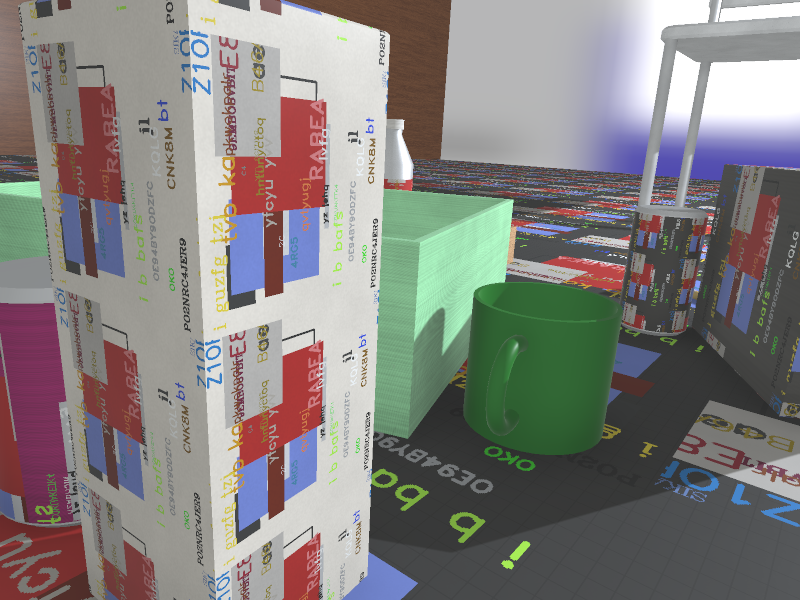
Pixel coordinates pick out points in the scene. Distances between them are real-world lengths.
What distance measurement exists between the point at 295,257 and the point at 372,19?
4.940 metres

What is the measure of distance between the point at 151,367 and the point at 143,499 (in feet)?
0.158

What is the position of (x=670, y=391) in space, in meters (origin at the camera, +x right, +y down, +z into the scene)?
(0.205, 0.069, 0.428)

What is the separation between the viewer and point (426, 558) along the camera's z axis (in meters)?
0.244

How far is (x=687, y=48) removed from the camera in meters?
1.418

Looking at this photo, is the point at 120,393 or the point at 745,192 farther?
the point at 745,192

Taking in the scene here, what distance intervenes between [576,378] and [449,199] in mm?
320

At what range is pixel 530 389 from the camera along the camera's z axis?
1.055ft

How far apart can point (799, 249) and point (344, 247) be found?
36.4 centimetres

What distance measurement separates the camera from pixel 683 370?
0.471 m

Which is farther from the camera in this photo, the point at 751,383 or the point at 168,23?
the point at 751,383

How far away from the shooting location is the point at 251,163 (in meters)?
0.141

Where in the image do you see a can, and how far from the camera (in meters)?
(662, 268), 0.536 meters

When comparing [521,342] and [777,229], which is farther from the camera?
[777,229]

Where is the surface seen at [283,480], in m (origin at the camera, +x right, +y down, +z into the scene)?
(-0.036, 0.056, 0.176)

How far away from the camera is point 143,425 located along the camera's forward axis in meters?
0.166

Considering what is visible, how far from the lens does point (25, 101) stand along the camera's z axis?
2.823m

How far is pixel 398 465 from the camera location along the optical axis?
312 mm
